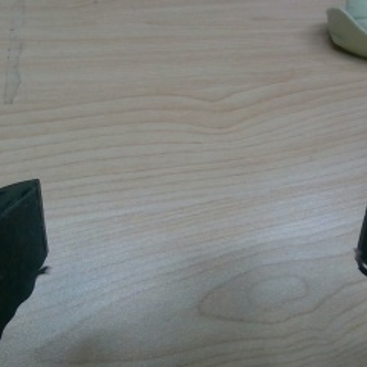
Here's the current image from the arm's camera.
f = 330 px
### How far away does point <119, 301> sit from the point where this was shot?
121mm.

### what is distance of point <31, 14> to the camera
267mm.

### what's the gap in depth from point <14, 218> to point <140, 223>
71mm.

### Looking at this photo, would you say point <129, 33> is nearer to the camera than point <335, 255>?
No.

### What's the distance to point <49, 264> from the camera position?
128mm.

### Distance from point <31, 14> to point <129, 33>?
86mm.

